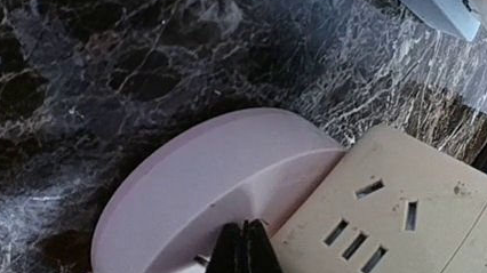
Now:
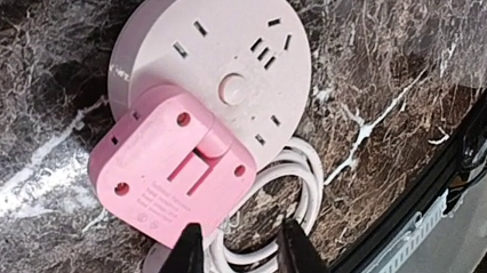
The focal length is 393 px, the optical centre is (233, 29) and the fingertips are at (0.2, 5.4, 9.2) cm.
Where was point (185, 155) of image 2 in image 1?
out of view
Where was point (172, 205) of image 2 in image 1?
out of view
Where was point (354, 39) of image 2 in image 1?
[410, 116]
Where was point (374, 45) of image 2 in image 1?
[426, 115]
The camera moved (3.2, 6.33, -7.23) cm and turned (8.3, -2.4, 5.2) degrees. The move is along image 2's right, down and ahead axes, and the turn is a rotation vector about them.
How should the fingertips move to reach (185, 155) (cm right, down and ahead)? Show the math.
Same point in image 1: out of view, so can't triangulate
Depth by eye ≈ 14.7 cm
Right of the camera ≈ -1.9 cm
Down from the camera ≈ 4.9 cm
Offset = (right, down, depth) - fingertips = (-1.9, 4.9, 14.7) - (0.2, 5.4, 9.2) = (-2.1, -0.5, 5.5) cm
Would closing now pinch that exact spot? no
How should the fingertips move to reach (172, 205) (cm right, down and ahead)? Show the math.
Same point in image 1: out of view, so can't triangulate
Depth by eye ≈ 14.6 cm
Right of the camera ≈ -2.5 cm
Down from the camera ≈ 7.1 cm
Offset = (right, down, depth) - fingertips = (-2.5, 7.1, 14.6) - (0.2, 5.4, 9.2) = (-2.7, 1.7, 5.4) cm
Would closing now pinch that exact spot? no
